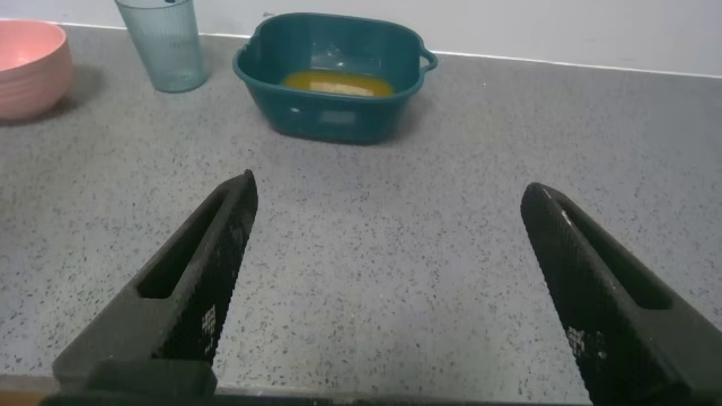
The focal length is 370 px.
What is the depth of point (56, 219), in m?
0.331
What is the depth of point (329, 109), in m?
0.373
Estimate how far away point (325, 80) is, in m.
0.522
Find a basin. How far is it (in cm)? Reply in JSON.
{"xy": [333, 113], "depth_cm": 37.9}
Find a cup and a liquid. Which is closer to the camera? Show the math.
Cup: pixel (166, 42), depth: about 44.0 cm
Liquid: pixel (336, 82), depth: about 51.9 cm
Comparison: 44.0 < 51.9
Closer: cup
